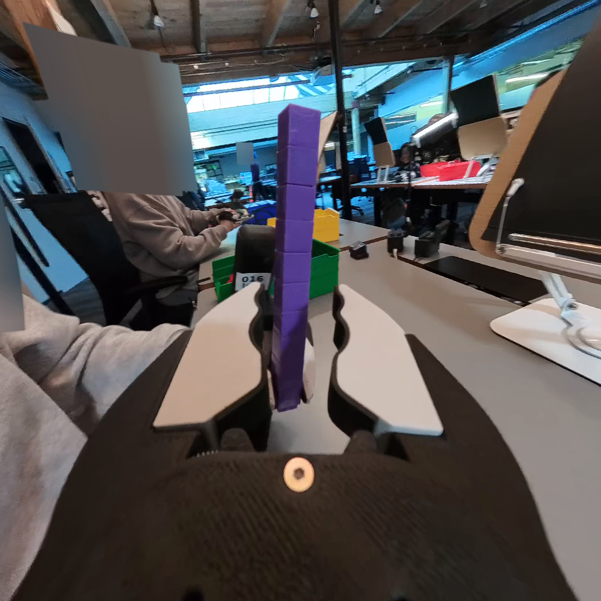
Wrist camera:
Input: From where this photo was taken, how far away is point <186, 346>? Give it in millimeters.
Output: Approx. 86 millimeters
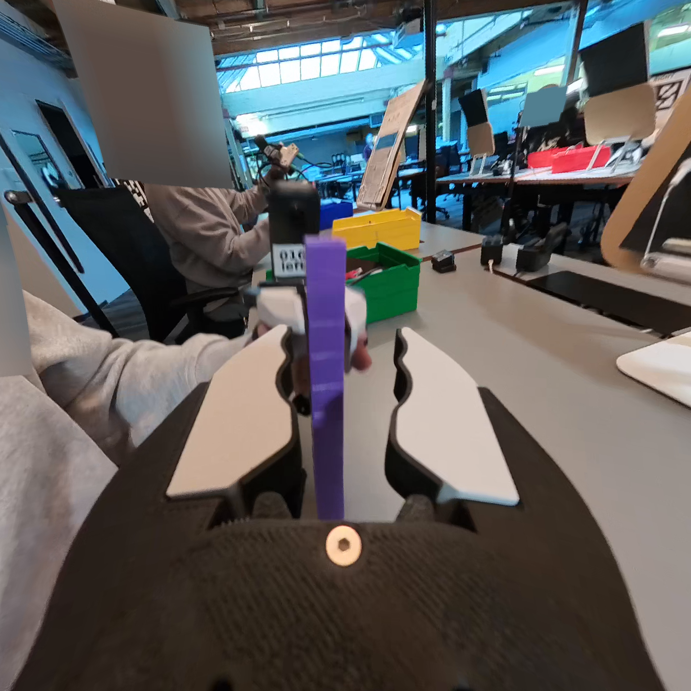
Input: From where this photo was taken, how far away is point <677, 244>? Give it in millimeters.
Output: Approx. 272 millimeters
